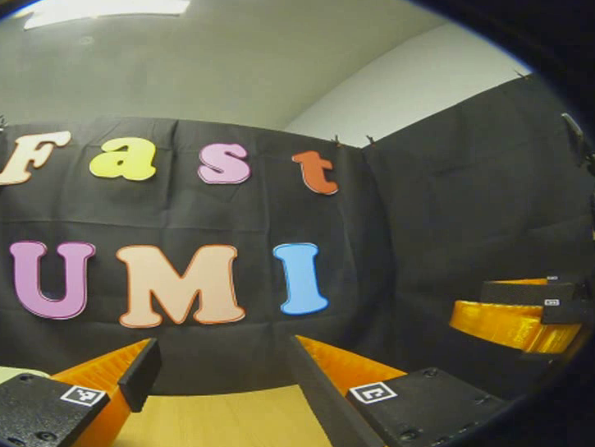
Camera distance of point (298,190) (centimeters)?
Roughly 92.3 cm

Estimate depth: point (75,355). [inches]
Roughly 16.9 in

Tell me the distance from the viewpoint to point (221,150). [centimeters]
Roughly 92.7 cm

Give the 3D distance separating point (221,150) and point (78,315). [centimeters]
Roughly 81.6 cm

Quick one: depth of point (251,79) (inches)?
Roughly 78.5 in

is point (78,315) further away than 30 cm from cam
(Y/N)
Y

